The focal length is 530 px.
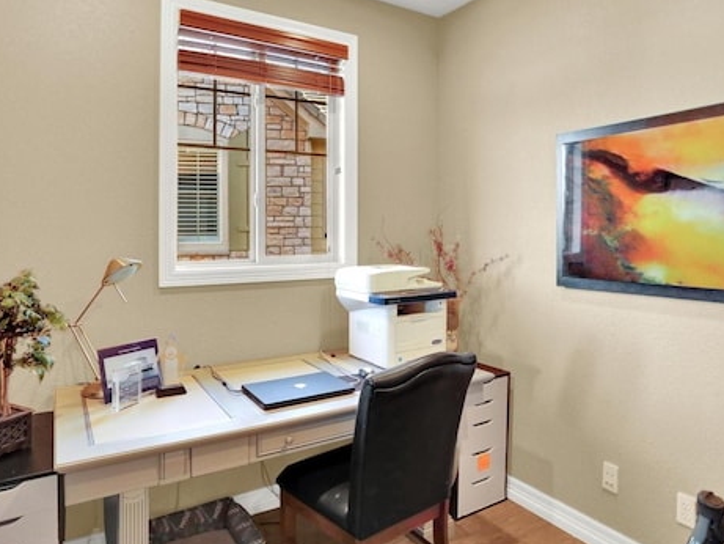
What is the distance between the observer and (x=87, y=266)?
2.24 meters

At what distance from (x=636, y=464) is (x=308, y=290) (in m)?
1.70

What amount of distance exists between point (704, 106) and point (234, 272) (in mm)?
2063

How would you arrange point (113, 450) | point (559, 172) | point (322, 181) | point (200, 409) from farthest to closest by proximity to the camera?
point (322, 181)
point (559, 172)
point (200, 409)
point (113, 450)

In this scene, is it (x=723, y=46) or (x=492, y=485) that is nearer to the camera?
(x=723, y=46)

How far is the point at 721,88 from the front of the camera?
183 cm

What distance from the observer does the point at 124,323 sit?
2328mm

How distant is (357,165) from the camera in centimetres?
288

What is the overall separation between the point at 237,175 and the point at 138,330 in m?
0.89

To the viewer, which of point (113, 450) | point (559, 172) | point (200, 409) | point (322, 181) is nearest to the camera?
point (113, 450)

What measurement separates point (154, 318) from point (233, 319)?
35 cm

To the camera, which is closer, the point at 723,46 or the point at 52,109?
the point at 723,46

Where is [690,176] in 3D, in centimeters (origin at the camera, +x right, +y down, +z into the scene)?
(122, -35, 191)

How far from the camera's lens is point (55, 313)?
175 cm

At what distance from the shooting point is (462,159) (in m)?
3.00

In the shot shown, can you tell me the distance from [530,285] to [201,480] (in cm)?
183

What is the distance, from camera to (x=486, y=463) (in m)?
2.63

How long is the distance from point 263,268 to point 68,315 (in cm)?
85

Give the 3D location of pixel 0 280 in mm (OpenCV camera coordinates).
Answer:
(-1393, 31, 2094)

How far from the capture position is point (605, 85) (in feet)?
7.30

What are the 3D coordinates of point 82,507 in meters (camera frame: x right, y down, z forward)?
(-1.18, 0.99, 2.30)

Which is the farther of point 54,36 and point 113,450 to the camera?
point 54,36

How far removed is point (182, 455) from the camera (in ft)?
5.78
